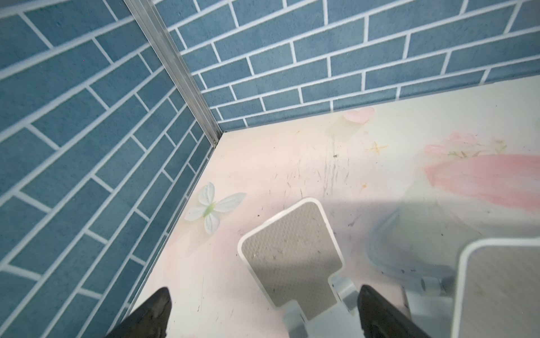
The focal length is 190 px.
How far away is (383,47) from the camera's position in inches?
12.74

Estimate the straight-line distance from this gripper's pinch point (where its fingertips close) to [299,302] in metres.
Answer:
0.070

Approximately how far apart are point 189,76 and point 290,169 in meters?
0.325

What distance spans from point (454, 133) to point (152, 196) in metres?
0.506

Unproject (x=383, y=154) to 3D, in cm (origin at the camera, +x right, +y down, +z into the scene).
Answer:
(17.9, -3.7, 28.3)

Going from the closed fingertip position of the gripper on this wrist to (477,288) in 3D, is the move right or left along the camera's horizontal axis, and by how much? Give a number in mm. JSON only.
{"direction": "right", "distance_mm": 102}

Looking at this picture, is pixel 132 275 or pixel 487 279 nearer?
pixel 487 279

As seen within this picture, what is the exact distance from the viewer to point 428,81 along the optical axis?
1.119 ft

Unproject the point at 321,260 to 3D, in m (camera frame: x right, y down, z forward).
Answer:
(0.043, 0.056, 0.143)

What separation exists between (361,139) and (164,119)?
38.9 cm

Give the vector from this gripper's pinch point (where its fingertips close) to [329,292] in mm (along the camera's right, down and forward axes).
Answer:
(52, 33, 57)

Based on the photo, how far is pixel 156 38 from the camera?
1.231 ft

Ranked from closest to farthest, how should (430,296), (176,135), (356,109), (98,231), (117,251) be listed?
(430,296) < (98,231) < (117,251) < (356,109) < (176,135)

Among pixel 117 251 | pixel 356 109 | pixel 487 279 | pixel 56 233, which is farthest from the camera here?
pixel 356 109

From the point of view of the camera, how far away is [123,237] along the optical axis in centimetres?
31.8

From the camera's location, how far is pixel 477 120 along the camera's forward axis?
0.871ft

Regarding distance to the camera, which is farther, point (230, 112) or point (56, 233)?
point (230, 112)

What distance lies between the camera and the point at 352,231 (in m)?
0.229

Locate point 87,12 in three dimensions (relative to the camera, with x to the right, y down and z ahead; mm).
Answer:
(-263, -235, 282)

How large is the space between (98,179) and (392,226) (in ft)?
1.337

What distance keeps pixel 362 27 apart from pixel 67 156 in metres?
0.477

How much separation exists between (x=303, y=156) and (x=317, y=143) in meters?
0.038

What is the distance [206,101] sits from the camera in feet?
1.620

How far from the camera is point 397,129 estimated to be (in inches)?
11.94

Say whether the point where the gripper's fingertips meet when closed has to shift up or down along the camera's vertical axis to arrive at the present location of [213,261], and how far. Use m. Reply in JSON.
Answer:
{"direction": "down", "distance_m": 0.056}

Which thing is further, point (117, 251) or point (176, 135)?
point (176, 135)

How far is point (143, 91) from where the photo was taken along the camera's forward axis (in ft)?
1.185
